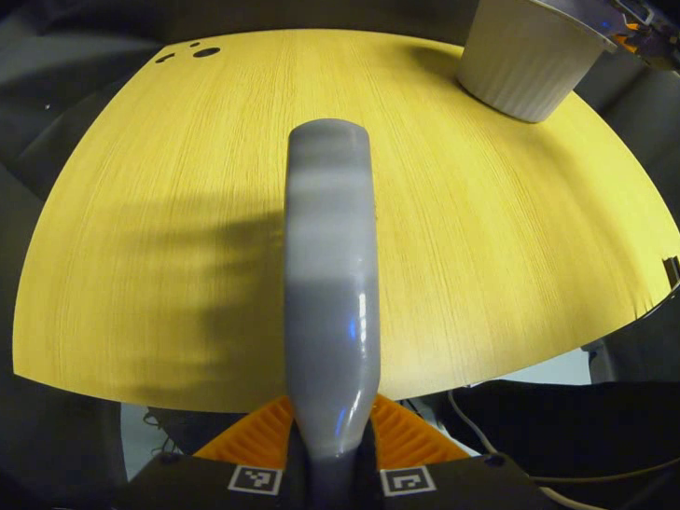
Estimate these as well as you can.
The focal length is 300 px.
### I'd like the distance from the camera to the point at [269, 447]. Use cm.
8.4 centimetres

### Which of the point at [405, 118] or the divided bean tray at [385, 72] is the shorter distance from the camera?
I can't find the divided bean tray in this picture.

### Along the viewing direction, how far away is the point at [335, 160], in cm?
11.2 centimetres

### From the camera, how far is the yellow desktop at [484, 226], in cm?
25.8 centimetres

